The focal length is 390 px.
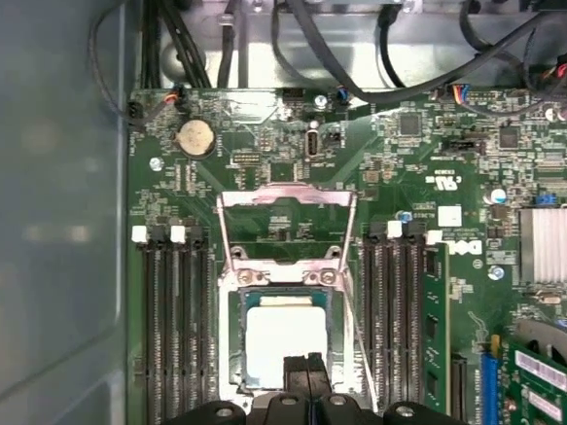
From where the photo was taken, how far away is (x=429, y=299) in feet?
0.68

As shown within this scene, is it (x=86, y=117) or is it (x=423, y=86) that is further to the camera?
(x=423, y=86)

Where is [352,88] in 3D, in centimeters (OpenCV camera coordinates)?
(3.5, -6.3, 19.5)

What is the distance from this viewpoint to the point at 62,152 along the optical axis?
0.515 feet

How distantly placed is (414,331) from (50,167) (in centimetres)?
19.6

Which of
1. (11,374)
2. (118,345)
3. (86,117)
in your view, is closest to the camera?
(11,374)

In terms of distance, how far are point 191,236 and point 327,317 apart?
0.09 meters

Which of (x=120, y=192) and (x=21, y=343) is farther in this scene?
(x=120, y=192)

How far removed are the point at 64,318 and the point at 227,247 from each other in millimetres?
80

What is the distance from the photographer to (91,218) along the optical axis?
0.602 ft

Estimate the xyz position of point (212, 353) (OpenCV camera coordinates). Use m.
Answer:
(-0.040, 0.079, 0.216)

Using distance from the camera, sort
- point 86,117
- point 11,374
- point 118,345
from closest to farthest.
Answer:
point 11,374, point 86,117, point 118,345

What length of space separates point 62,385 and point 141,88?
165 mm

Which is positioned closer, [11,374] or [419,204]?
[11,374]

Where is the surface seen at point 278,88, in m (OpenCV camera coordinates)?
(-0.003, -0.071, 0.223)

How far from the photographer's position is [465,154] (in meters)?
0.22

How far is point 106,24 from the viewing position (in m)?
0.20

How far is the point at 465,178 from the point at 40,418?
0.766ft

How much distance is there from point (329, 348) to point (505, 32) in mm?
222

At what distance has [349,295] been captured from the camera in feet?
0.71

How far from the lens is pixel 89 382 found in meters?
0.18

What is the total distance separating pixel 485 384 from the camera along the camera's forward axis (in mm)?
214

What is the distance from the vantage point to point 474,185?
8.75 inches
